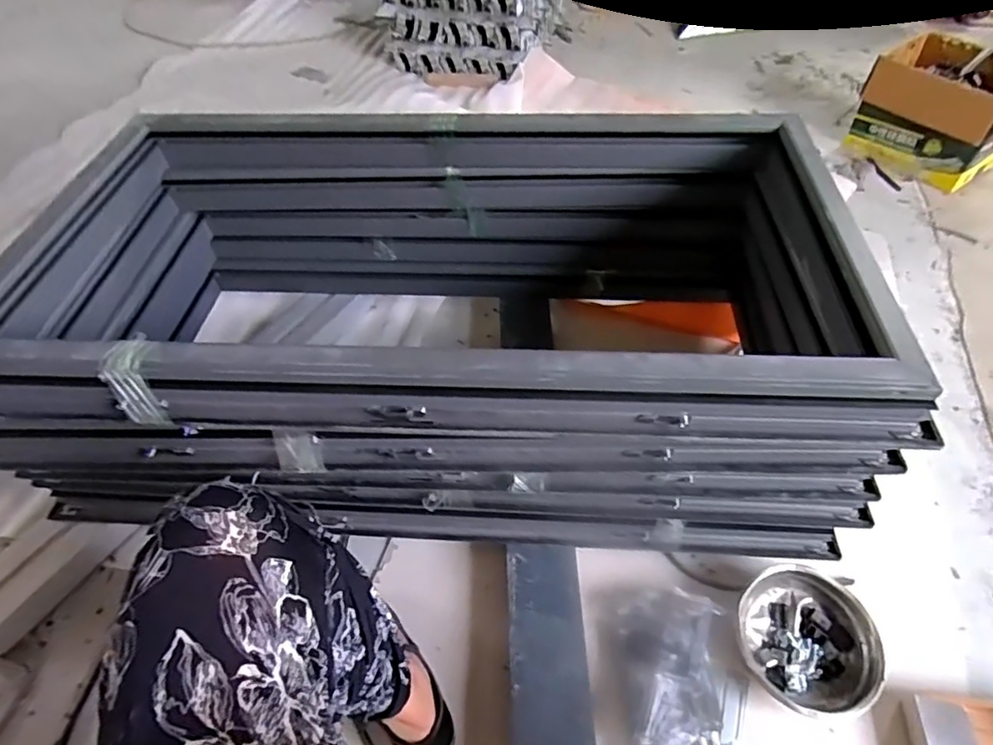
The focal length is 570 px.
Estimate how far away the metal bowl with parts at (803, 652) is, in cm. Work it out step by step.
Endpoints: (809, 567), (809, 717)
True size ~ 20.3 cm
Size in the image = 717 - 567 = 150 px
Distance from the camera = focal length * true size / size in the image = 570 * 20.3 / 150 = 77.1 cm
